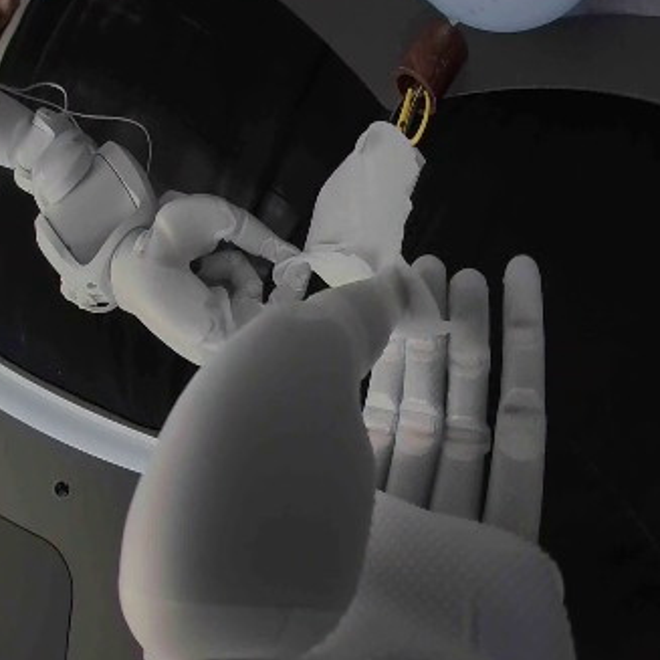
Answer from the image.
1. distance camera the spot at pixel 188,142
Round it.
Approximately 87 centimeters
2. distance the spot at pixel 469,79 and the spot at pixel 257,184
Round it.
Approximately 87 centimeters
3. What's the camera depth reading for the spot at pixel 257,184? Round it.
Approximately 104 centimeters
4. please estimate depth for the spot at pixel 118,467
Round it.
Approximately 101 centimeters
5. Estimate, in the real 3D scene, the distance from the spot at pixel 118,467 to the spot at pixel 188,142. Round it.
Approximately 120 centimeters
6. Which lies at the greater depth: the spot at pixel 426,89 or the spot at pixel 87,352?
The spot at pixel 87,352
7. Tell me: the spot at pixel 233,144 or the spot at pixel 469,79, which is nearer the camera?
The spot at pixel 469,79
